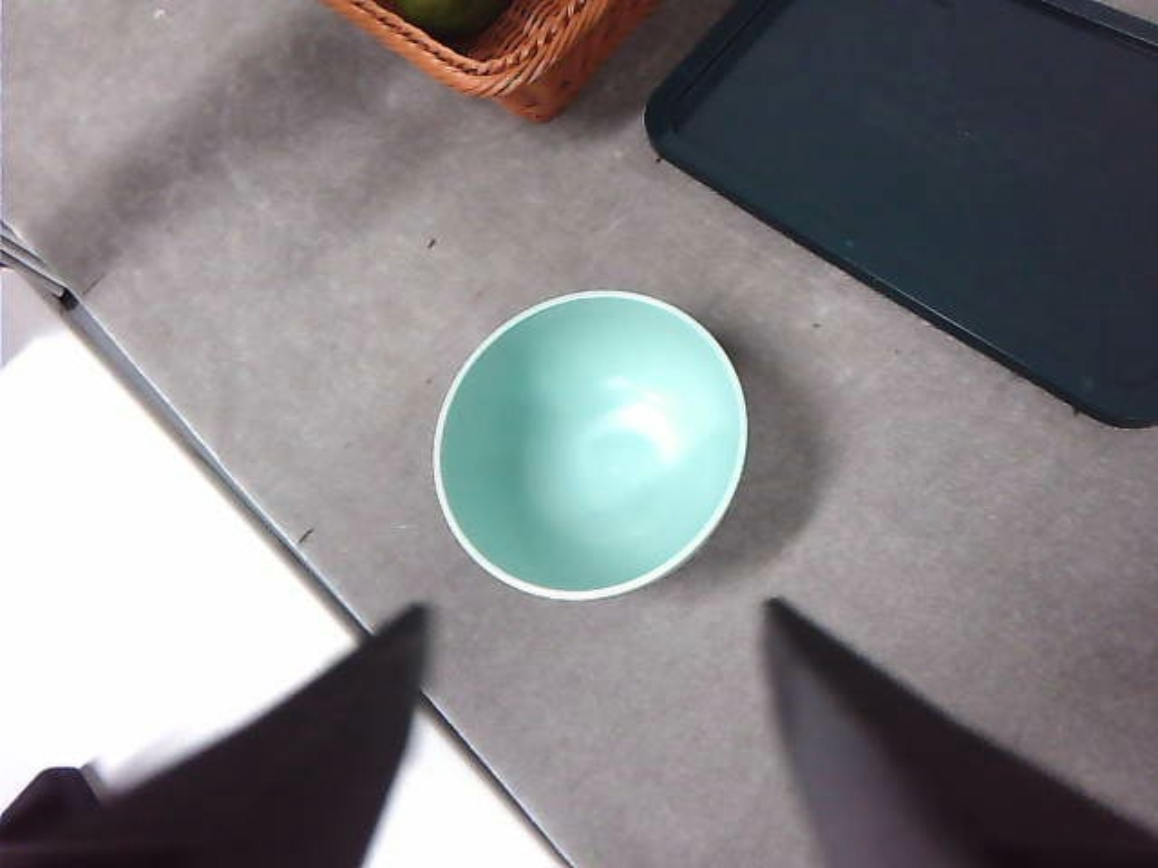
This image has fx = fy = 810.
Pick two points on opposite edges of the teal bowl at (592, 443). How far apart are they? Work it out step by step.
True span ≈ 11.7 cm
Edges: (435, 446), (746, 446)
Span in pixels = 746 − 435 = 311 px
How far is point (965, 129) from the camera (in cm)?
36.0
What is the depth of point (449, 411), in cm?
31.5
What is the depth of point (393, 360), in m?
0.399
